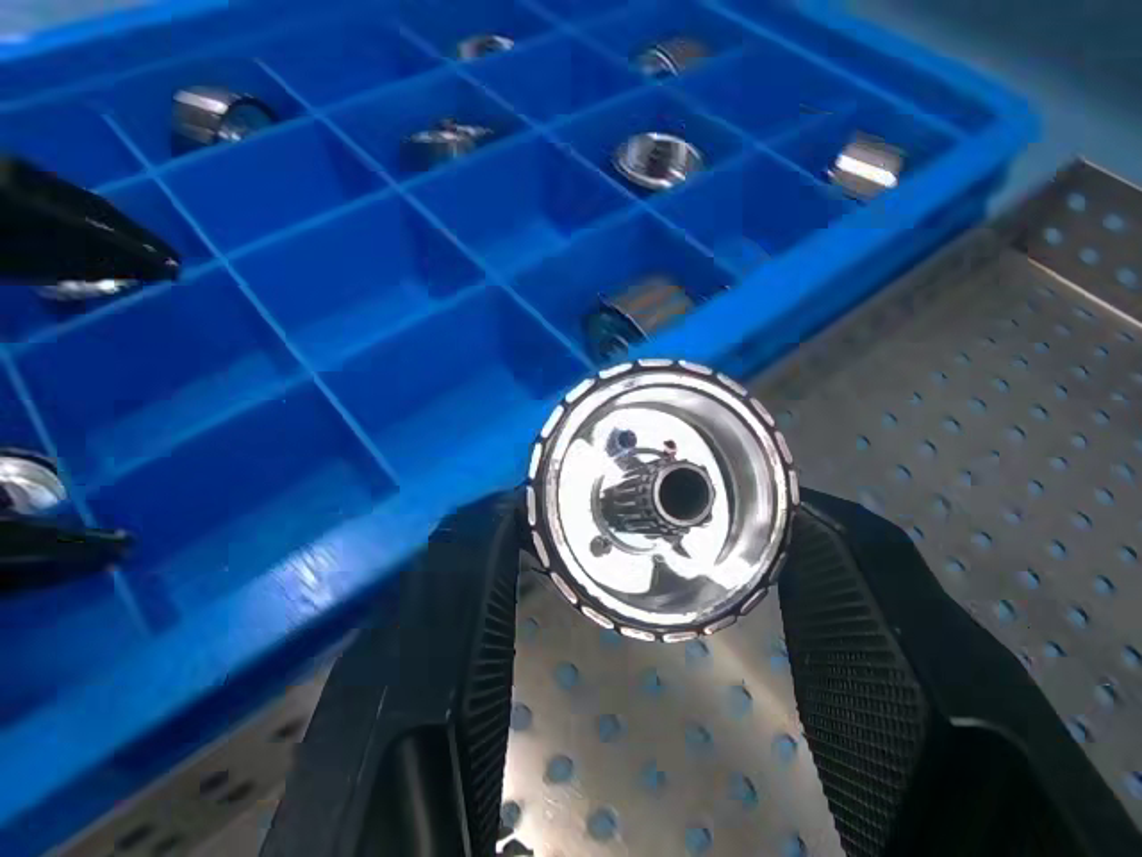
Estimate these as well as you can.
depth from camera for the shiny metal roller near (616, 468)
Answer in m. approximately 0.098 m
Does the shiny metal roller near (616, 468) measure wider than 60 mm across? no
